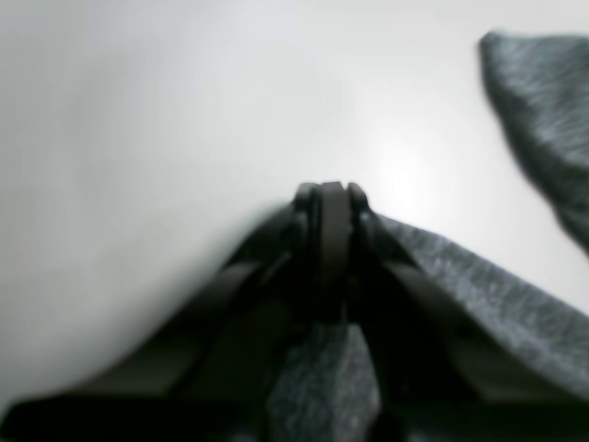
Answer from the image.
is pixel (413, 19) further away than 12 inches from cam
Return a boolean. false
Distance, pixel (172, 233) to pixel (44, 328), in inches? Best guess: 1.8 inches.
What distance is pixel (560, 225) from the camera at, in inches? 5.5 inches.
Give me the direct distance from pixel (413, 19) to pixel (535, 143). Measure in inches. My estimate is 3.1 inches.
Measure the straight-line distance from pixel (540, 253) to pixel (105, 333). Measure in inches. It's about 6.7 inches.
